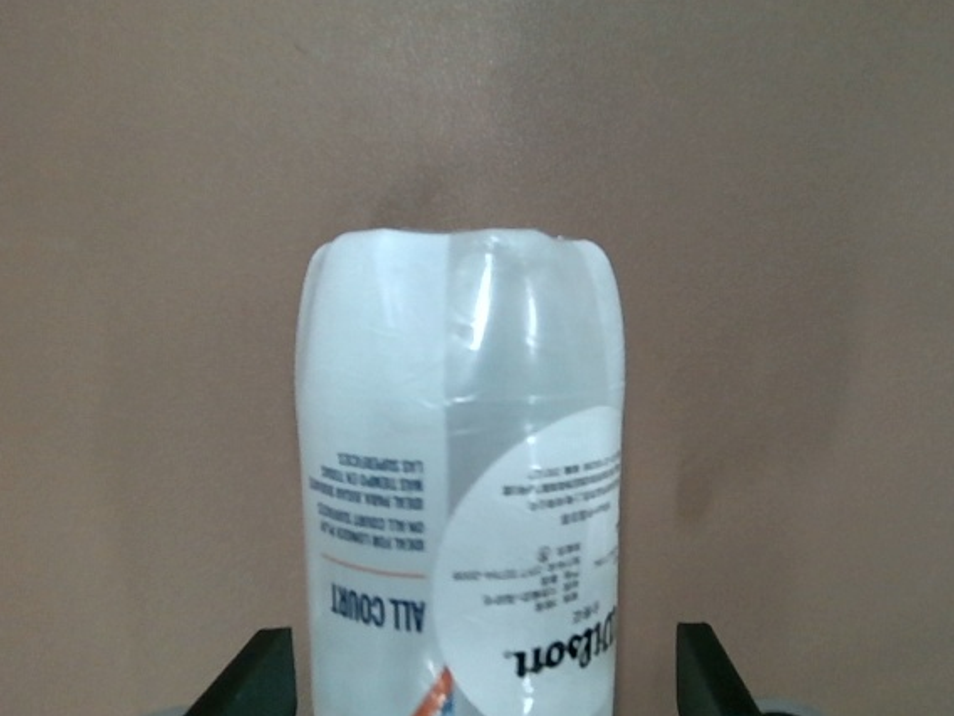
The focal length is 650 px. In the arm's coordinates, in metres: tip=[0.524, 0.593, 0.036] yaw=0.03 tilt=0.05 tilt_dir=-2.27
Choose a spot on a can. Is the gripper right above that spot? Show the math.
Can: pixel (466, 500)
Spot straight below the gripper: (485, 636)
Offset right in the image ≈ 0.000 m
Offset up in the image ≈ 0.046 m
Image right, in the arm's axes = (cos(yaw), sin(yaw)) = (cos(0.03), sin(0.03)) = (1.000, 0.030)
Image up, in the arm's axes = (-sin(yaw), cos(yaw)) = (-0.030, 1.000)
Move = offset right · image right + offset up · image up = 0.000 · (1.000, 0.030) + 0.046 · (-0.030, 1.000) = (-0.001, 0.046) m
Target = tip + move = (0.524, 0.593) + (-0.001, 0.046) = (0.523, 0.639) m
Distance to move = √((-0.001)² + 0.046²) = 0.046 m
Lined up (within 0.02 m)? 0.046 ≥ 0.02, so no
